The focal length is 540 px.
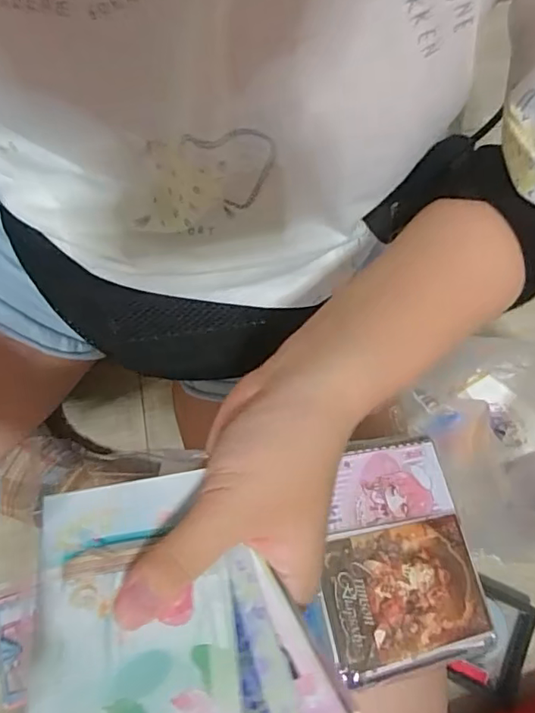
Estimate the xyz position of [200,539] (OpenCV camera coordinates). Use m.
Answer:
(-0.024, 0.066, 0.191)

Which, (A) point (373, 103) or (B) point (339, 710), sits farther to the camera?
(A) point (373, 103)

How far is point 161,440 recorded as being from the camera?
1.808 ft

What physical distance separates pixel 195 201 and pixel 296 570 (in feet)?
0.628

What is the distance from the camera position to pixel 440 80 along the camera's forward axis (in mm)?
222

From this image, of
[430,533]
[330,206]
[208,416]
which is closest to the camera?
[330,206]

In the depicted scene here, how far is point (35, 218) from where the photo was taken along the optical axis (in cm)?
30.9

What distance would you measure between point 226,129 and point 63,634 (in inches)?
8.70

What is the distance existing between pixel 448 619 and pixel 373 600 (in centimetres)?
4.8

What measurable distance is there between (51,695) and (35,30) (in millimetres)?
265

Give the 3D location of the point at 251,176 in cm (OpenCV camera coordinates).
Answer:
(-0.9, -9.4, 29.2)

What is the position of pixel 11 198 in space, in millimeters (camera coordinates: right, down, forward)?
(-146, -90, 312)

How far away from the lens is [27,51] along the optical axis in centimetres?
24.4

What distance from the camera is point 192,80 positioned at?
9.28 inches

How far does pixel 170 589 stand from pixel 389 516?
0.572 ft

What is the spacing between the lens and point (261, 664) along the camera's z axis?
18.2cm

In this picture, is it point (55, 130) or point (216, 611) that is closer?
point (216, 611)

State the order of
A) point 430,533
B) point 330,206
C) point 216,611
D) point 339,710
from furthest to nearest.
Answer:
point 430,533, point 330,206, point 216,611, point 339,710

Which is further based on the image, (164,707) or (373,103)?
(373,103)

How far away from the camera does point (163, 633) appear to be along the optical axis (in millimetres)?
192

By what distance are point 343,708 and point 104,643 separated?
3.44 inches

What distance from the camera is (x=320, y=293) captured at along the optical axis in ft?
1.192

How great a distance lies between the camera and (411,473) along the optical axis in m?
0.342
